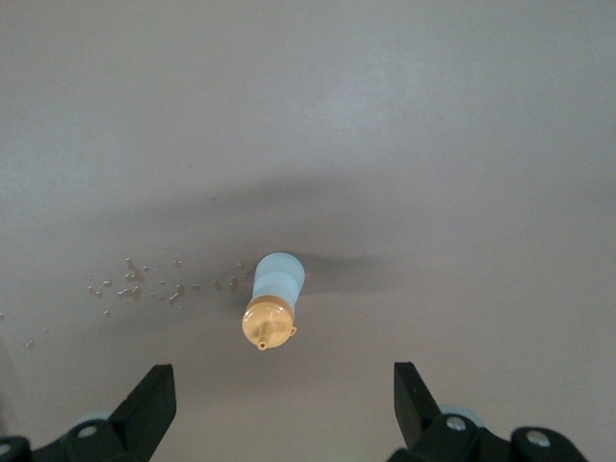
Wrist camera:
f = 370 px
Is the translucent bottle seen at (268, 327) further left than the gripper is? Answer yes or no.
yes
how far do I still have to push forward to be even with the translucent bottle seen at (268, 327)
Looks like 8.5 inches.
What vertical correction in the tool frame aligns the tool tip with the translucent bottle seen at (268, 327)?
Go 2.5 inches down.
